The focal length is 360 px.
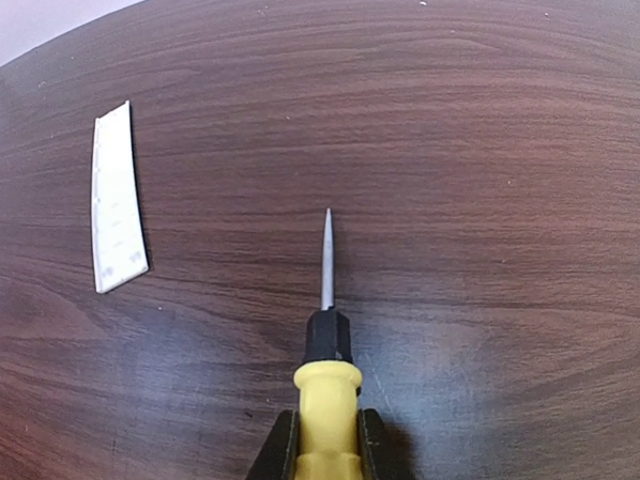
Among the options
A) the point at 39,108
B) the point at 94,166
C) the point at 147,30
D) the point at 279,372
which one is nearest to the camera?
the point at 279,372

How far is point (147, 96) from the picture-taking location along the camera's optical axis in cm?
22.6

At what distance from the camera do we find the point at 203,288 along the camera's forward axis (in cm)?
14.0

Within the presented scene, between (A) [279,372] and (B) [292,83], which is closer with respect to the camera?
(A) [279,372]

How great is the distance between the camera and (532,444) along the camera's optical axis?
91mm

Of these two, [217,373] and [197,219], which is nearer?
[217,373]

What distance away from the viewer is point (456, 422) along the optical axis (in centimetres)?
10.0

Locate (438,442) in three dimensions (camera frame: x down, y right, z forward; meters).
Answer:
(0.064, 0.037, 0.098)

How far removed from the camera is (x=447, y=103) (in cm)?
17.3

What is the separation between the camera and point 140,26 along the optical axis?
0.320 m

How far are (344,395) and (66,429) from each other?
0.124 metres

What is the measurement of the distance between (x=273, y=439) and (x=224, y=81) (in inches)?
8.31

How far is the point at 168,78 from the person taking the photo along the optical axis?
234mm

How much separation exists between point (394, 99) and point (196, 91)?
0.128 meters

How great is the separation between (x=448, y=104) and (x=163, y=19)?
0.321 meters

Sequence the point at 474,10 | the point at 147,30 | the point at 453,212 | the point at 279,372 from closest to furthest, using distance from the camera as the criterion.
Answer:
the point at 279,372
the point at 453,212
the point at 474,10
the point at 147,30

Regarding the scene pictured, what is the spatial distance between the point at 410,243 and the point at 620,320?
0.091 metres

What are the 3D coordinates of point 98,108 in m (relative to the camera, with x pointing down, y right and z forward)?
(-0.102, -0.174, 0.236)

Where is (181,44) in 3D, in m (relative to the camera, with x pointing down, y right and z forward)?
(-0.167, -0.119, 0.265)

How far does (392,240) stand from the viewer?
13.8 centimetres

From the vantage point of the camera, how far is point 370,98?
7.20 inches

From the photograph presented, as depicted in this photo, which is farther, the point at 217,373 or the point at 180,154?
the point at 180,154

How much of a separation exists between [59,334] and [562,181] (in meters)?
0.245
